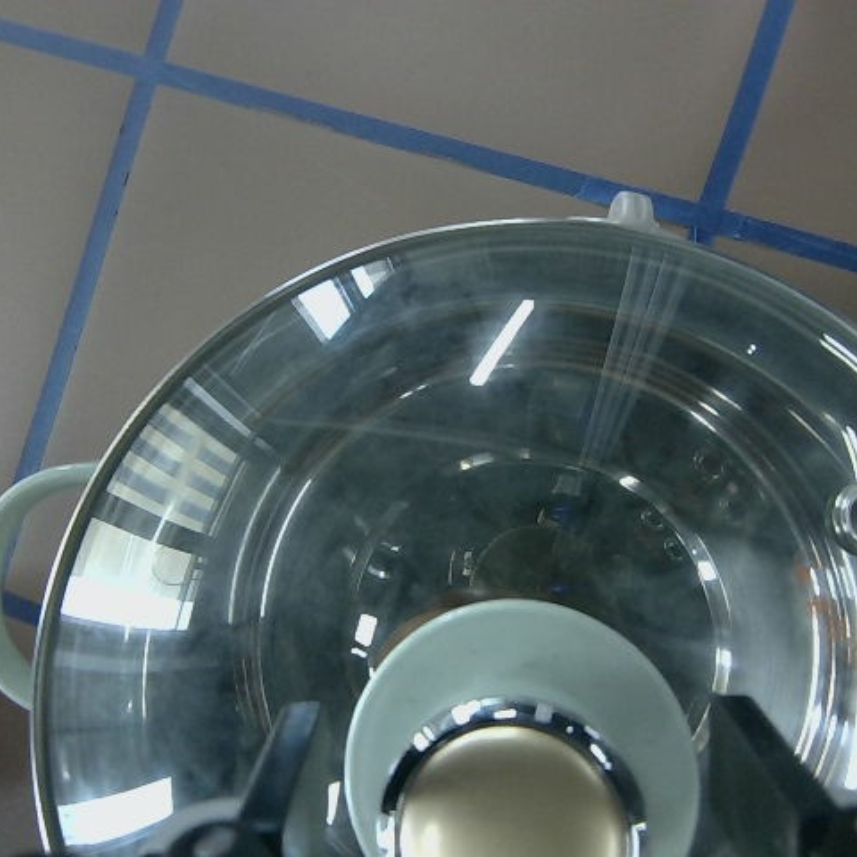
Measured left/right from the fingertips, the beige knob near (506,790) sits 0.3 cm to the left.
